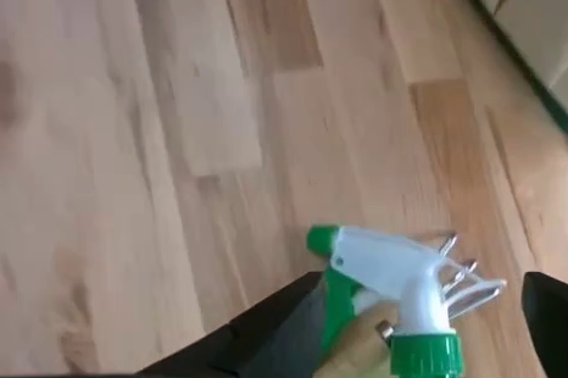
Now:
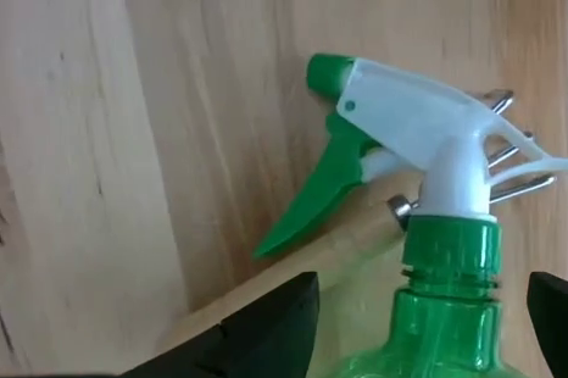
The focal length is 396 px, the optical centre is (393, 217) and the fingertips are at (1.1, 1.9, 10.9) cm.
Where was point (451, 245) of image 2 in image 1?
[424, 355]
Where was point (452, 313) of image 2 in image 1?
out of view
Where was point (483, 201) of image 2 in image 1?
[443, 319]
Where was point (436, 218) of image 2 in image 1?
[411, 337]
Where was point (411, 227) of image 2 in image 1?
[393, 345]
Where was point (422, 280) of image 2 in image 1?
out of view
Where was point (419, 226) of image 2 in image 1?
[399, 344]
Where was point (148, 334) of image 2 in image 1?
out of view
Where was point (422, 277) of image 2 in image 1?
out of view
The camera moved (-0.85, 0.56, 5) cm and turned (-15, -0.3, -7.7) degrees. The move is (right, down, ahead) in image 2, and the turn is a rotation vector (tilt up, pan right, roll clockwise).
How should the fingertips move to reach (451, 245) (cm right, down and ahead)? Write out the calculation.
Match in image 1: (424, 355)
Lens distortion: small
With the camera's turn undone = (424, 355) rotated by (15, 0.3, 7.7) degrees = (413, 249)
Parallax in x = 413 - 451 = -38 px
Pixels from centre = 413 - 393 = 20 px
Depth = (focal length × move right - pixels from centre × move ahead) / parallax = (396 × (-0.85) - 20 × 5) / (-38) = (-336.6 - 100) / (-38) = -436.6 / (-38) = 11.5 cm
Right of the camera = (x - centre x) × depth / focal length = (451 - 393) × 11.5 / 396 = 1.7 cm
Down from the camera = (y - centre y) × depth / focal length = (245 - 217) × 11.5 / 396 = 0.8 cm
Offset = (right, down, depth) - fingertips = (1.7, 0.8, 11.5) - (1.1, 1.9, 10.9) = (0.6, -1.1, 0.6) cm
Is that point where the fingertips would close? maybe
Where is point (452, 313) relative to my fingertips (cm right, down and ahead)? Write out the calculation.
Match in image 1: out of view, so can't triangulate
Depth ≈ 11.0 cm
Right of the camera = (x - centre x) × depth / focal length = (452 - 393) × 11.0 / 396 = 1.6 cm
Down from the camera = (y - centre y) × depth / focal length = (313 - 217) × 11.0 / 396 = 2.7 cm
Offset = (right, down, depth) - fingertips = (1.6, 2.7, 11.0) - (1.1, 1.9, 10.9) = (0.5, 0.8, 0.1) cm
Is that point where the fingertips would close? yes
